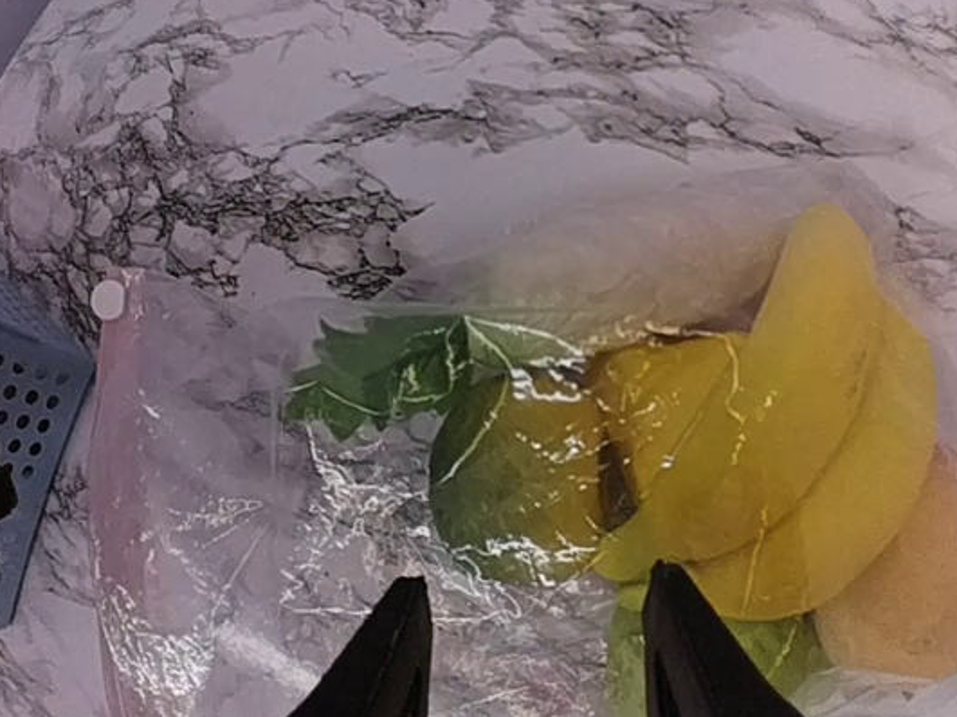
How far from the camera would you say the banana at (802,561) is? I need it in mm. 136 mm.
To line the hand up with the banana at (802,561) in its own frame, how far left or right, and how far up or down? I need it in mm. 68 mm to the right, 35 mm down.
